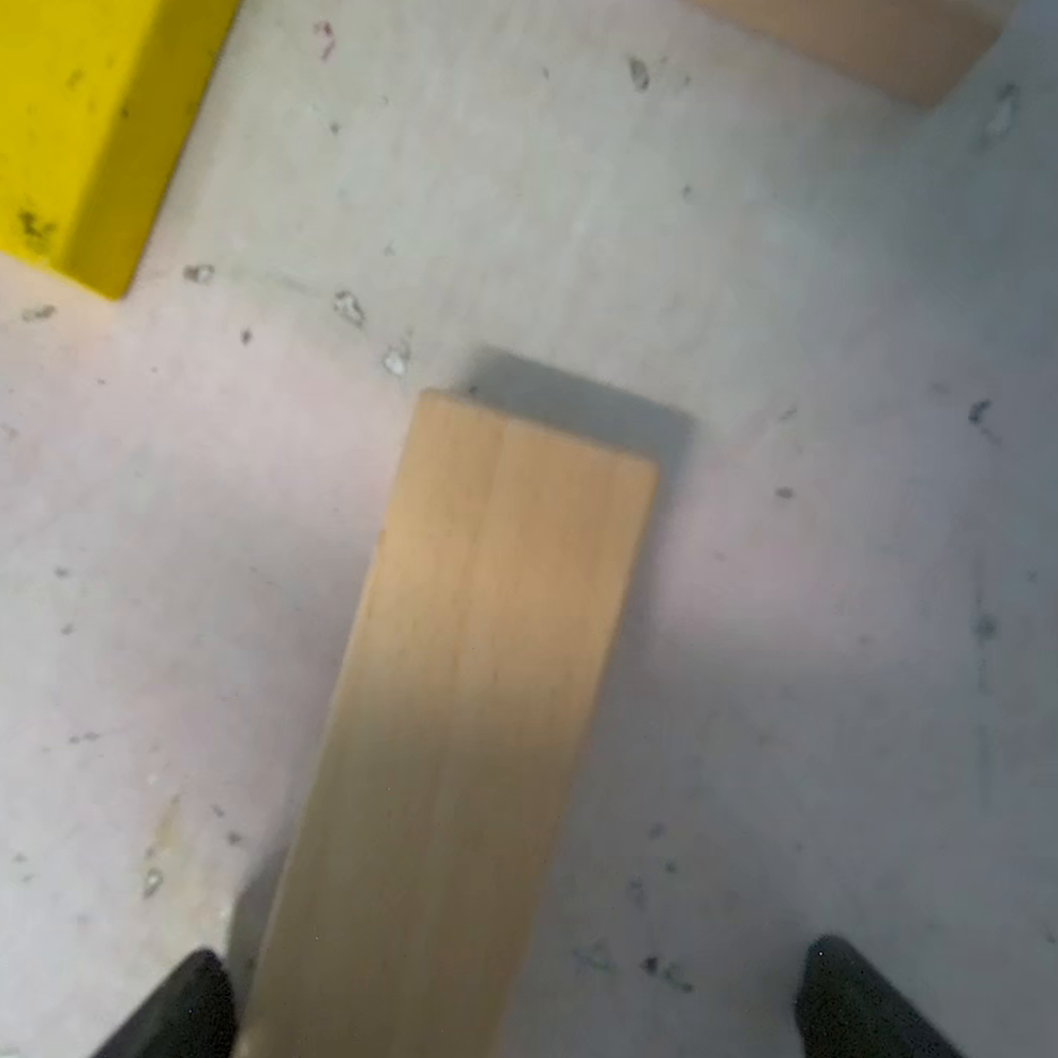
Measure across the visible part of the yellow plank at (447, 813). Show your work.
Actual span: about 2.8 cm
Opposite edges: (316, 777), (553, 843)
Span in pixels = sqrt((553 - 316)^2 + (843 - 777)^2) = 246 px
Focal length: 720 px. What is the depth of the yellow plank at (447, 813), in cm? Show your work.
Depth = focal length * actual span / span in pixels = 720 * 2.8 / 246 = 8.2 cm
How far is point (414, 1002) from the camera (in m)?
0.083
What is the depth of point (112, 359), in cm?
10.1
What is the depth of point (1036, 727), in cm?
9.6
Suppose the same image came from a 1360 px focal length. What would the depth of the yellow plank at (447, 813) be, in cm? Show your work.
Depth = focal length * actual span / span in pixels = 1360 * 2.8 / 246 = 15.5 cm
